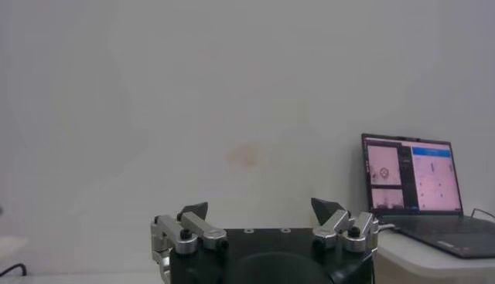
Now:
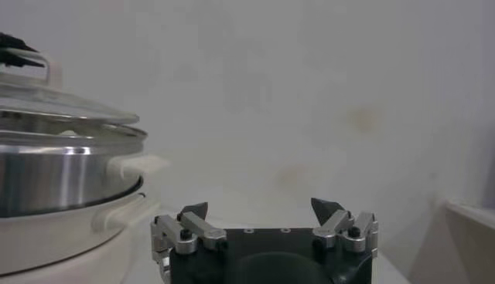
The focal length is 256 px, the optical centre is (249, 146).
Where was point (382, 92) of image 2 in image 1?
[260, 130]
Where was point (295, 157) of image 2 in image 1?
[191, 196]
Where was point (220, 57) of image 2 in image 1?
[105, 109]
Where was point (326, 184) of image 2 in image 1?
[222, 217]
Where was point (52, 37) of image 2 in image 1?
out of view
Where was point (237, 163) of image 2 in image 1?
[133, 210]
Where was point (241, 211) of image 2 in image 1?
[143, 258]
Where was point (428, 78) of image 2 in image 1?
[294, 115]
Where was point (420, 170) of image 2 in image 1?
[299, 192]
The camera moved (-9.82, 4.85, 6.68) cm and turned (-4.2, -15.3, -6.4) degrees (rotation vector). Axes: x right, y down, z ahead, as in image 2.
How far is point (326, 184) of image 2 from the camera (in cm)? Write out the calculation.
Match in image 1: (222, 217)
Lens distortion: small
Corrected for the turn = (222, 217) rotated by (4.2, 15.3, 6.4) degrees = (284, 198)
Shift in x = 284 - 326 = -42 px
Pixels from centre = 284 - 249 = 35 px
Depth = (focal length × move right - pixels from centre × move ahead) / shift = (256 × (-9.82) - 35 × 6.68) / (-42) = (-2513.92 - 233.8) / (-42) = -2747.72 / (-42) = 65.4 cm
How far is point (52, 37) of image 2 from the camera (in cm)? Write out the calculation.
Match in image 1: out of view, so can't triangulate
Depth ≈ 66.2 cm
